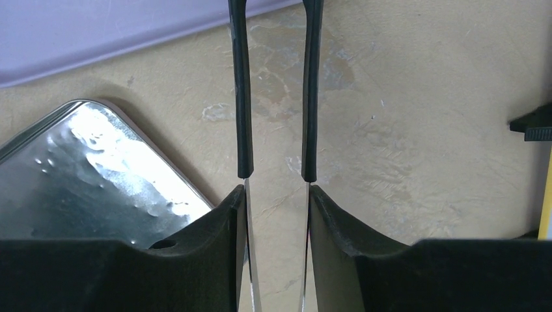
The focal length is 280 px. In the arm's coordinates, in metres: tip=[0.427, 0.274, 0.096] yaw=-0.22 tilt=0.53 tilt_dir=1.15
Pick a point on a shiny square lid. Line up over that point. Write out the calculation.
Shiny square lid: at (84, 176)
Where the gripper would land: (267, 142)
Error right in the image ~ -0.137 m
Error up in the image ~ -0.018 m
Image right, in the arm's axes = (cos(yaw), sin(yaw)) = (cos(-0.22), sin(-0.22)) = (0.976, -0.218)
Image up, in the arm's axes = (-sin(yaw), cos(yaw)) = (0.218, 0.976)
Move = error right * image right + error up * image up = -0.137 * (0.976, -0.218) + (-0.018) * (0.218, 0.976) = (-0.138, 0.012) m
New position = tip + move = (0.427, 0.274) + (-0.138, 0.012) = (0.289, 0.286) m
Length of the move = sqrt((-0.138)**2 + 0.012**2) = 0.139 m
Lined up already (within 0.02 m)? 0.139 >= 0.02, so no
